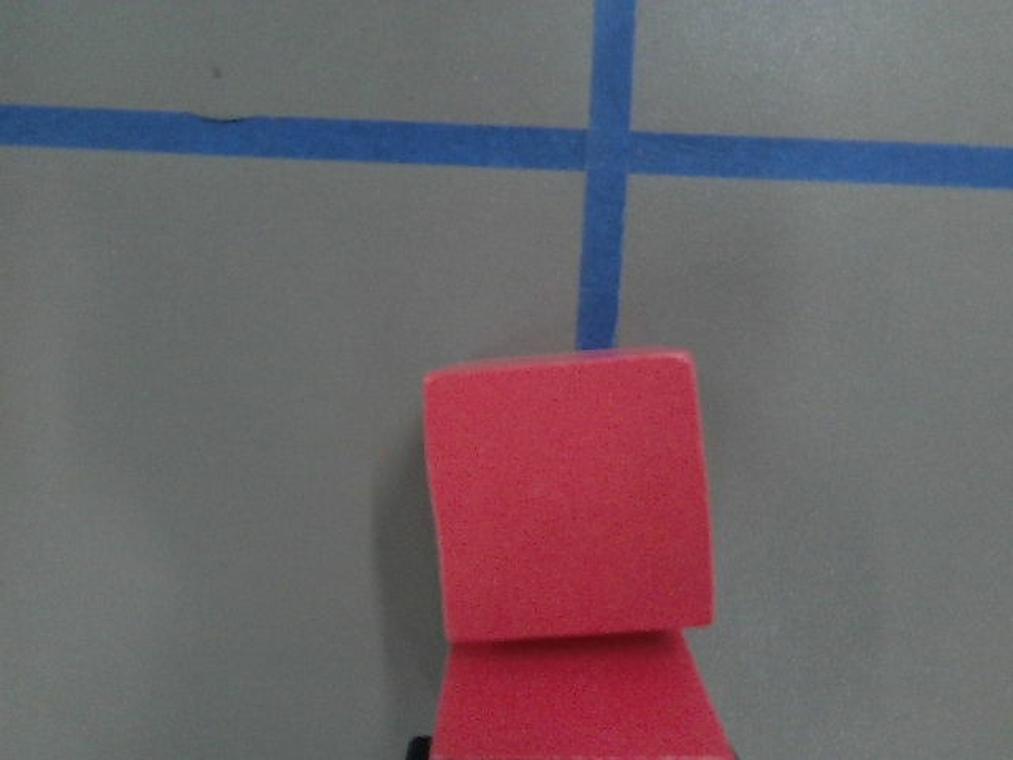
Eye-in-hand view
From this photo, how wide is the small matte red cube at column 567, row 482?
Around 5.0 cm across.
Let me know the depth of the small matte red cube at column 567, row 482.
Estimated at 13.4 cm.
